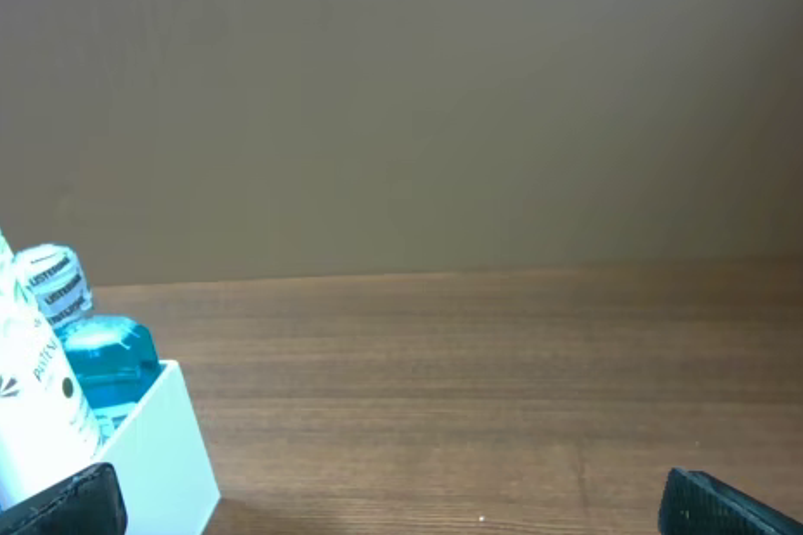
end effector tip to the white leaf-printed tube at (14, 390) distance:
18.7 cm
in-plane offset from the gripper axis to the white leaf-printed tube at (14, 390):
left 14.8 cm; down 5.1 cm
